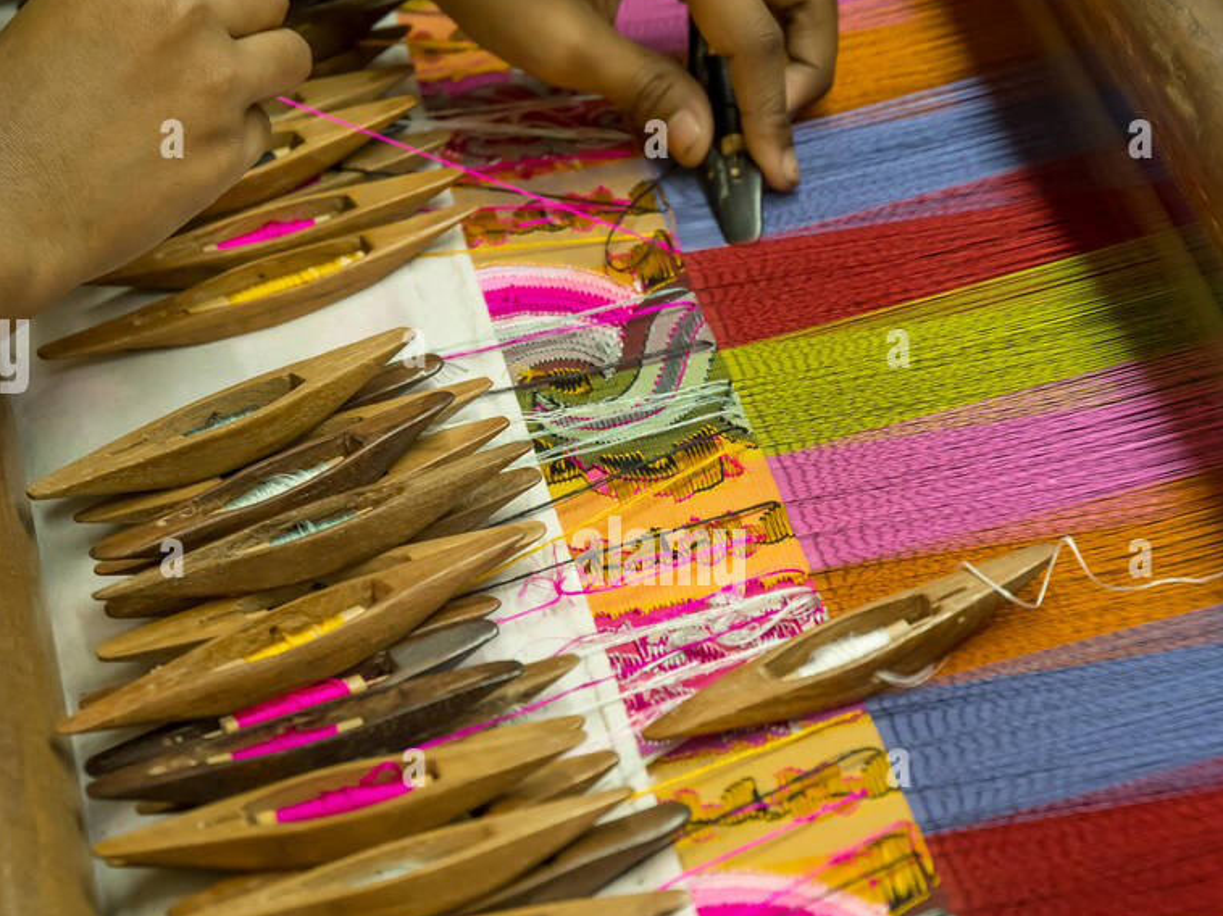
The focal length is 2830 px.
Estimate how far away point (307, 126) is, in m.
0.937
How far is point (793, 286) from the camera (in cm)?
90.3
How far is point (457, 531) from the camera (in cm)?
82.5
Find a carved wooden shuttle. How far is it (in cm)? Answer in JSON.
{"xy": [229, 426], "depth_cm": 83.0}
